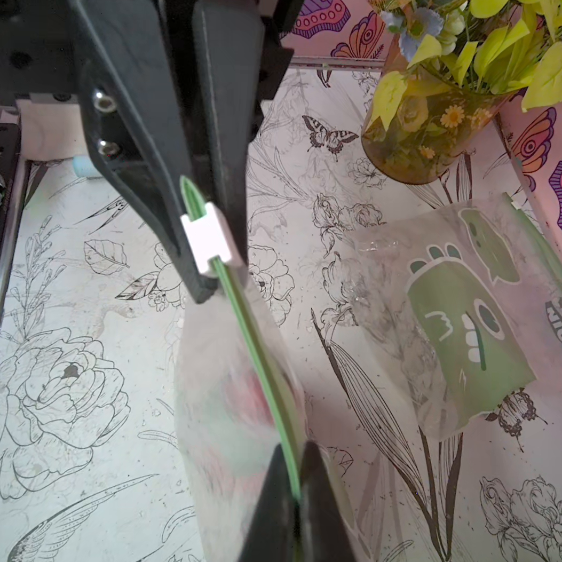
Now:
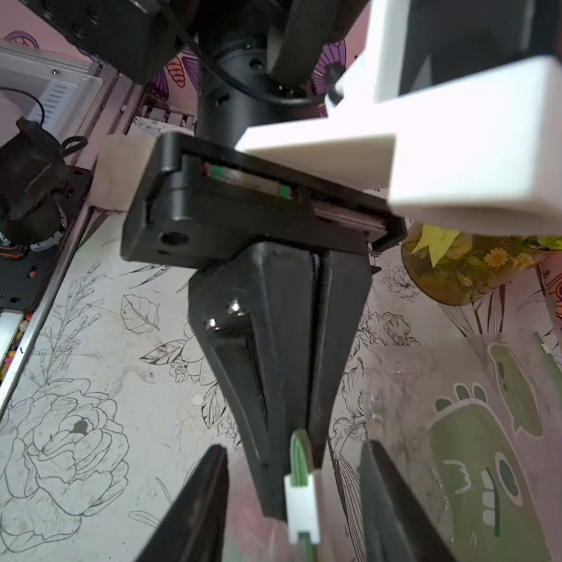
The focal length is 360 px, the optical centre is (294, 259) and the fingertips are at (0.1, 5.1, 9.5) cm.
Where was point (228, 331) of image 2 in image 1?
[126, 152]
